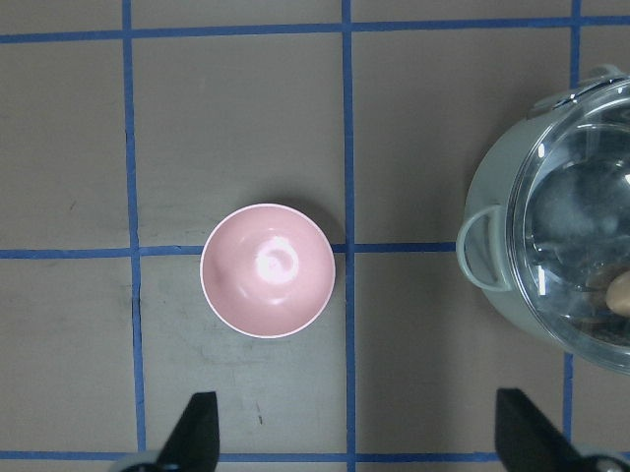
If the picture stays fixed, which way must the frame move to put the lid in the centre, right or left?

right

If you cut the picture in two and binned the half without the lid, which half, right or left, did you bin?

left

